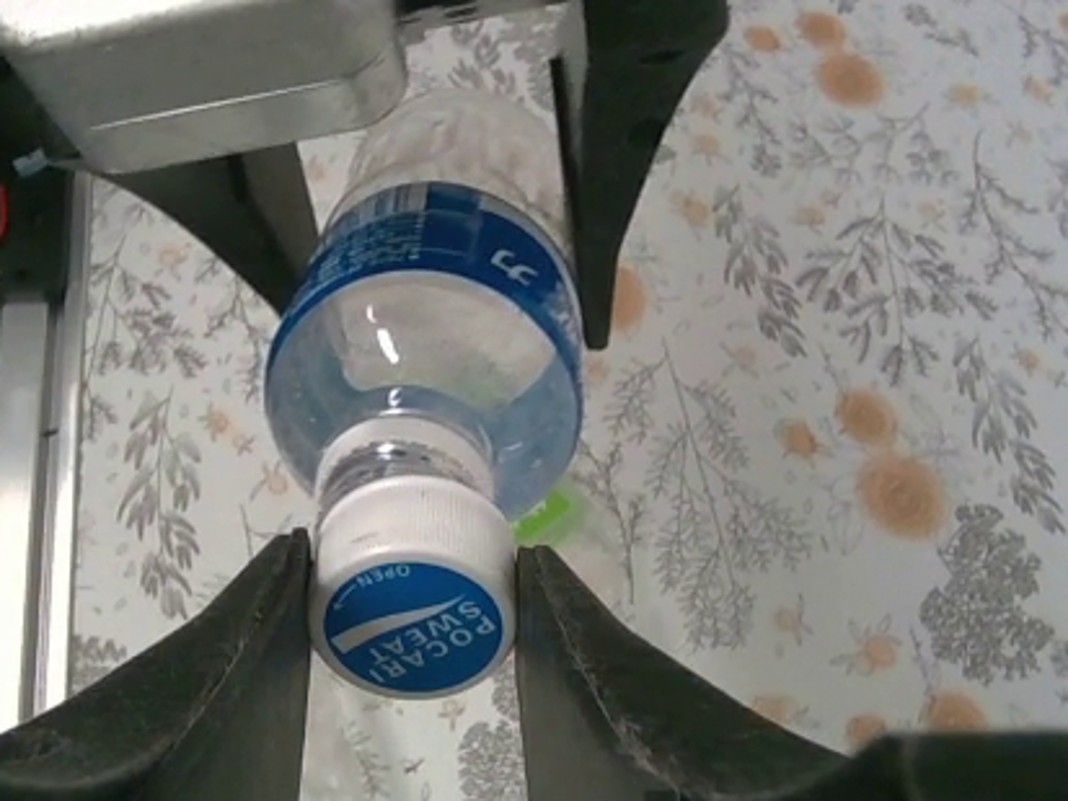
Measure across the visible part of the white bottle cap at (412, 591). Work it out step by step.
True size ≈ 3.2 cm
Edge pixels: (412, 476), (412, 696)
Size in pixels = 696 - 476 = 220 px
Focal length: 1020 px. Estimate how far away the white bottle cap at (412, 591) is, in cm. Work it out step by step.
Distance = focal length × true size / size in pixels = 1020 × 3.2 / 220 = 14.8 cm
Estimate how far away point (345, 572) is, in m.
0.138
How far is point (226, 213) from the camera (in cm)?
20.5
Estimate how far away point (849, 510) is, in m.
0.471
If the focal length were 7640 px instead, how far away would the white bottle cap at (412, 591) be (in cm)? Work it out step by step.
Distance = focal length × true size / size in pixels = 7640 × 3.2 / 220 = 111.1 cm
